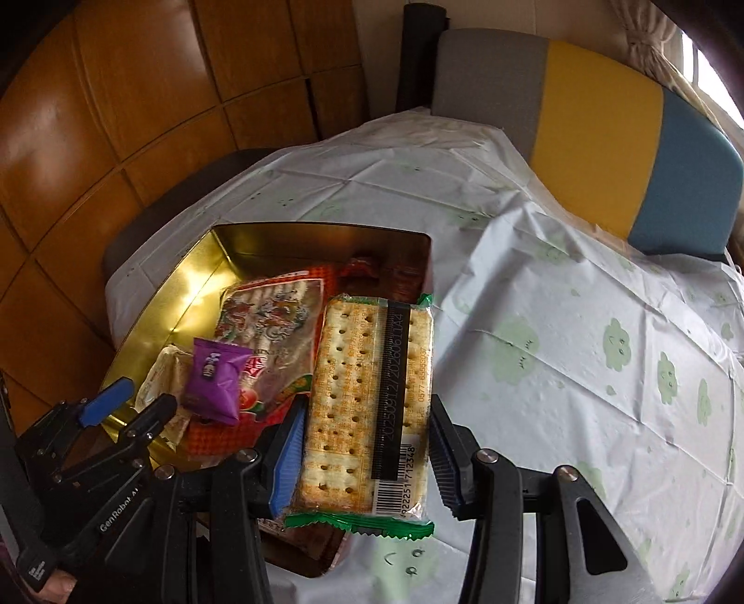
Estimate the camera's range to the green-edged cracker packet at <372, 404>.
10.3 cm
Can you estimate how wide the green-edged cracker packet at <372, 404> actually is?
4.5 cm
